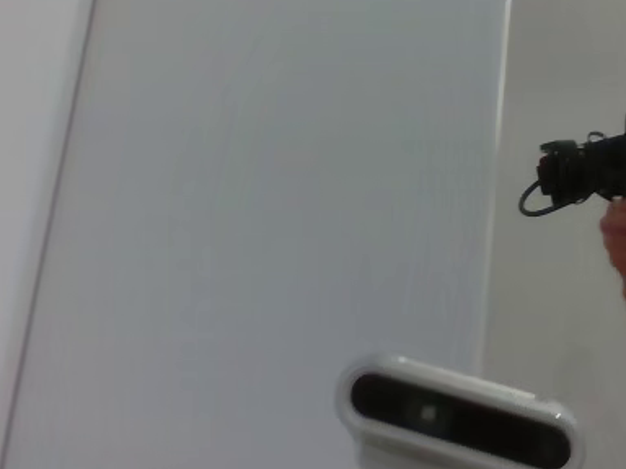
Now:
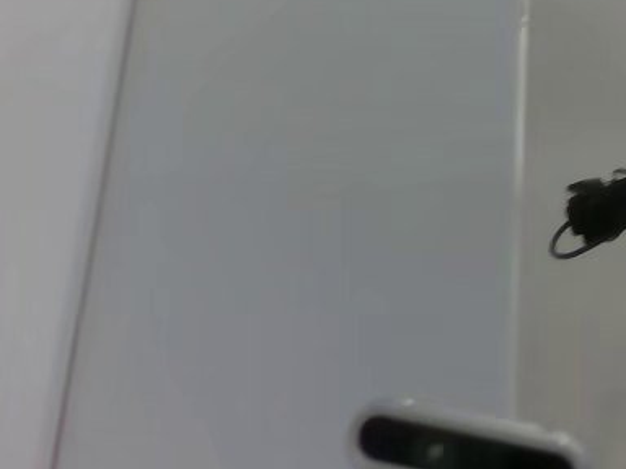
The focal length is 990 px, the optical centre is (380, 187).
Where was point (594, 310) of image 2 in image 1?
[558, 275]
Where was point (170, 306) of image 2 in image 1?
[143, 253]
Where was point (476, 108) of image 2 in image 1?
[464, 68]
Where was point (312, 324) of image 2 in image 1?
[288, 278]
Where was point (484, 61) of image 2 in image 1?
[475, 20]
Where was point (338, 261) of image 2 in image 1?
[317, 216]
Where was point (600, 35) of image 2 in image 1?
[580, 0]
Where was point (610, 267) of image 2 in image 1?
[576, 228]
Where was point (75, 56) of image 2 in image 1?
out of view
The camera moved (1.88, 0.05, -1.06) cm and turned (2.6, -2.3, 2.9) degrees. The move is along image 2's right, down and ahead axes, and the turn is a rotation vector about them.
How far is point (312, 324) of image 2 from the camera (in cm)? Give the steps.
In image 1: (288, 278)
Lens distortion: small
Without the rotation = (288, 278) rotated by (-2.6, 2.3, -2.9) degrees = (333, 327)
Shift in x = 333 - 312 = 21 px
Pixels from centre = 333 - 380 = -47 px
Depth = (focal length * move right - pixels from centre * move ahead) / shift = (990 * 1.88 - (-47) * (-1.06)) / 21 = (1861.2 - 49.82) / 21 = 1811.38 / 21 = 86.3 cm
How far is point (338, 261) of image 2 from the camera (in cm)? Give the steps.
In image 1: (317, 216)
Lens distortion: small
Without the rotation = (317, 216) rotated by (-2.6, 2.3, -2.9) degrees = (359, 263)
Shift in x = 359 - 338 = 21 px
Pixels from centre = 359 - 380 = -21 px
Depth = (focal length * move right - pixels from centre * move ahead) / shift = (990 * 1.88 - (-21) * (-1.06)) / 21 = (1861.2 - 22.26) / 21 = 1838.94 / 21 = 87.6 cm
